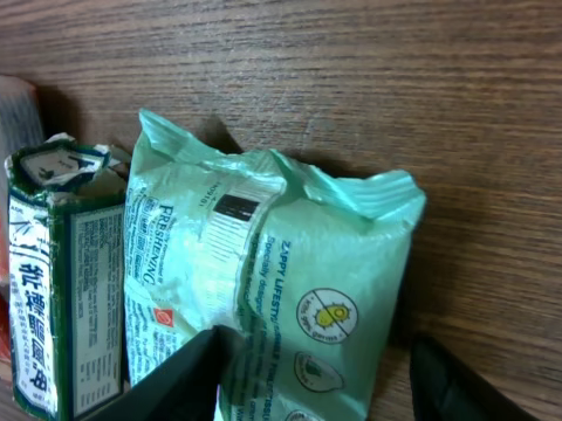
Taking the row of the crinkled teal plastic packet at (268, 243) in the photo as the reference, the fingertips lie below it.
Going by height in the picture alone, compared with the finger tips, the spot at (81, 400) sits lower.
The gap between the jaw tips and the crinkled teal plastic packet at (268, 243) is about 3.2 centimeters.
